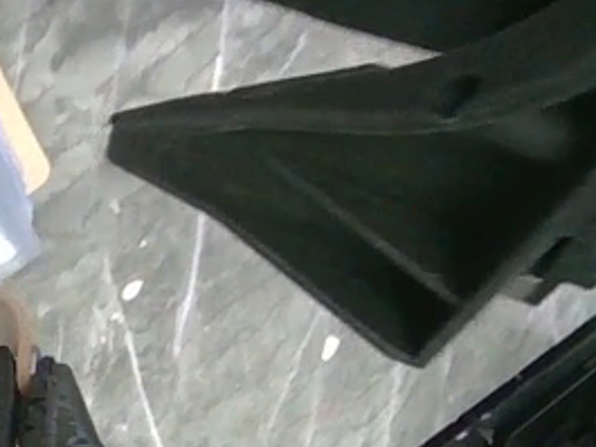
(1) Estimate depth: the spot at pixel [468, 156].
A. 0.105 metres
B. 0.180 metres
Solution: B
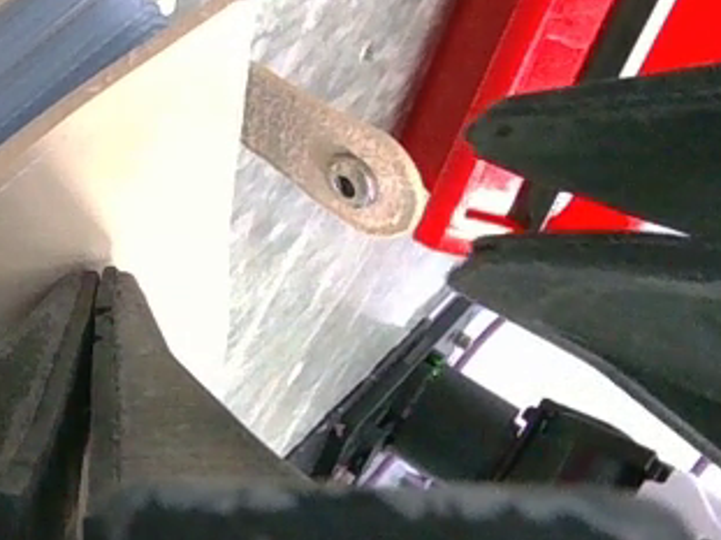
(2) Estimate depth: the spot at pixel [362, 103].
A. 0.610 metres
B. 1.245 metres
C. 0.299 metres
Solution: C
